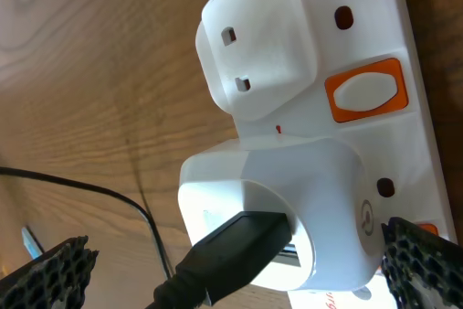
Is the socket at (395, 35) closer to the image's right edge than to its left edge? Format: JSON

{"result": "yes"}

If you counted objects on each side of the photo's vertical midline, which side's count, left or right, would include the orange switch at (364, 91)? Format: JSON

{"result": "right"}

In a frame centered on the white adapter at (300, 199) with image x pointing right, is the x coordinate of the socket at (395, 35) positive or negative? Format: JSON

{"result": "positive"}

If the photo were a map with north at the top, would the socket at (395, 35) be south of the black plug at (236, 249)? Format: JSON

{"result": "no"}

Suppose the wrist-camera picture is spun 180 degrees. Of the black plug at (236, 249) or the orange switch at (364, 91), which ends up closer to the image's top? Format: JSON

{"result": "the black plug"}

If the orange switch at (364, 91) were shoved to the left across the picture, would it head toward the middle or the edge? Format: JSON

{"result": "the middle"}

